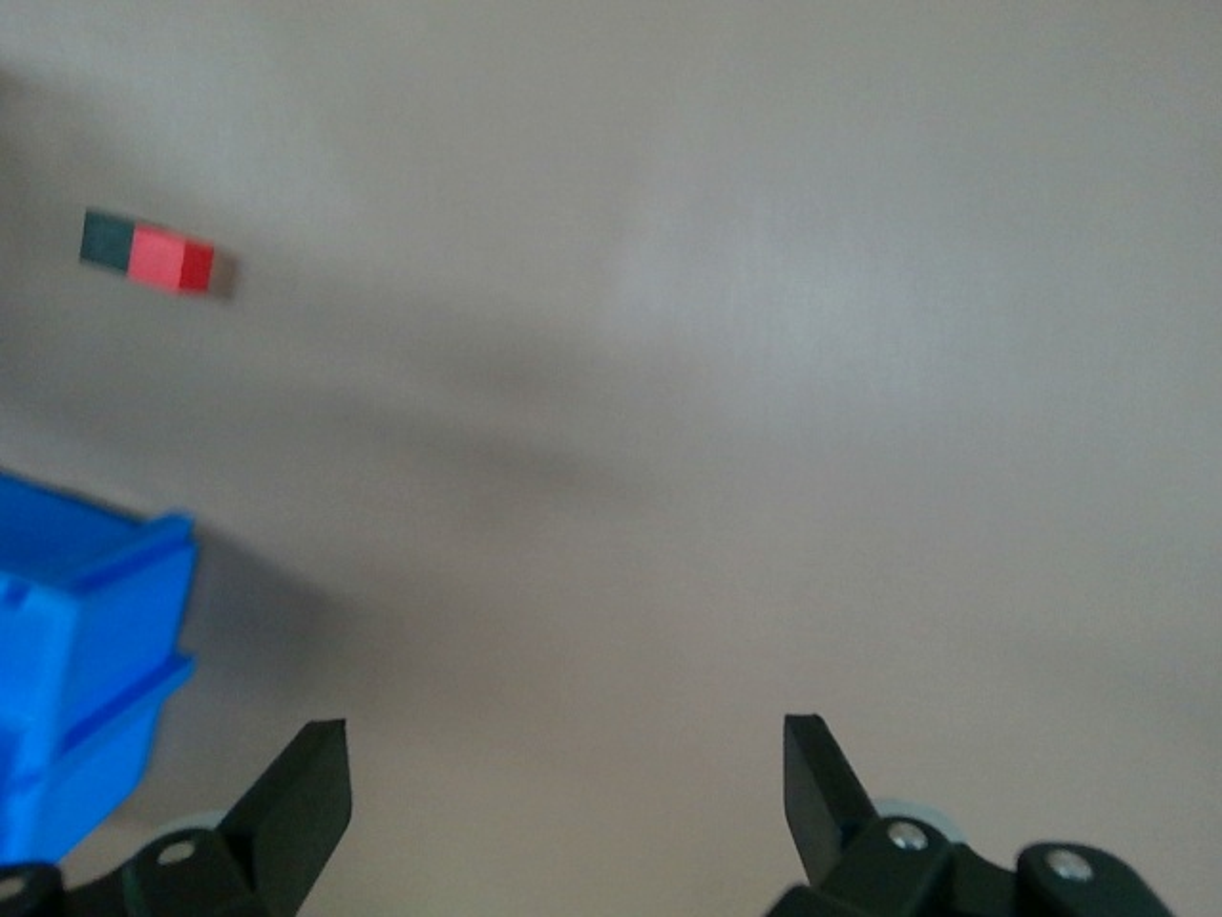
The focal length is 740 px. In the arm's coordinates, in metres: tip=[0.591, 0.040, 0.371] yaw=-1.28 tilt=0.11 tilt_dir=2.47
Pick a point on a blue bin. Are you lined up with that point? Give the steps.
Blue bin: at (96, 581)
Spot straight below the gripper: (642, 452)
Error right in the image ≈ -0.335 m
Error up in the image ≈ -0.062 m
Image right, in the arm's axes = (cos(yaw), sin(yaw)) = (cos(-1.28), sin(-1.28)) = (0.287, -0.958)
Image up, in the arm's axes = (-sin(yaw), cos(yaw)) = (0.958, 0.287)
Move = error right × image right + error up × image up = -0.335 × (0.287, -0.958) + (-0.062) × (0.958, 0.287) = (-0.156, 0.303) m
New position = tip + move = (0.591, 0.040) + (-0.156, 0.303) = (0.435, 0.343) m
Distance to move = √((-0.156)² + 0.303²) = 0.341 m
Lined up (within 0.02 m)? 0.341 ≥ 0.02, so no
